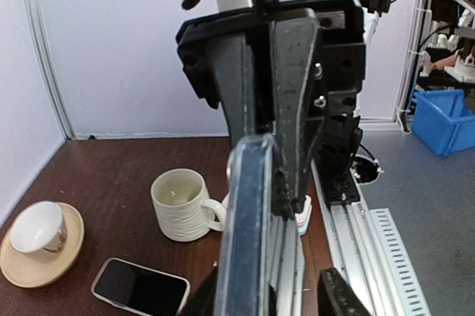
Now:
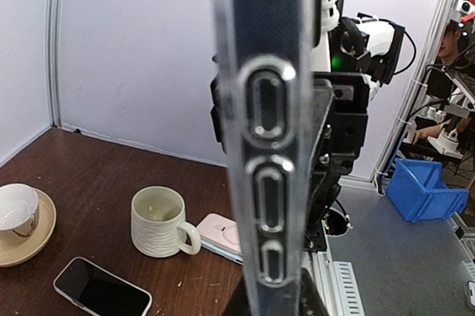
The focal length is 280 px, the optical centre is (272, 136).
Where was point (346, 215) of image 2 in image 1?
[374, 160]
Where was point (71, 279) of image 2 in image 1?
[108, 281]
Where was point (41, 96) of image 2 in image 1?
[47, 114]
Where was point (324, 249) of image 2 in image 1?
[358, 199]
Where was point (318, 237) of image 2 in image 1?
[349, 187]
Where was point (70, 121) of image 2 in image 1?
[82, 129]
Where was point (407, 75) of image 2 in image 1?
[408, 4]
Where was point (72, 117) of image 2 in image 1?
[83, 125]
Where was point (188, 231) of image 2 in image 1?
[212, 207]
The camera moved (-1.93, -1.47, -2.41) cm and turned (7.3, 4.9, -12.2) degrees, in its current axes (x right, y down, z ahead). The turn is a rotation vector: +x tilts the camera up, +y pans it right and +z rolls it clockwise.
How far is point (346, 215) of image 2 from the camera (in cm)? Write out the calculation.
Match in image 1: (374, 160)
Lens distortion: too large to triangulate
Depth by eye ≈ 63.1 cm
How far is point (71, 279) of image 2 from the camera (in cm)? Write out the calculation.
Match in image 1: (108, 281)
Lens distortion: too large to triangulate
Depth by eye ≈ 31.1 cm
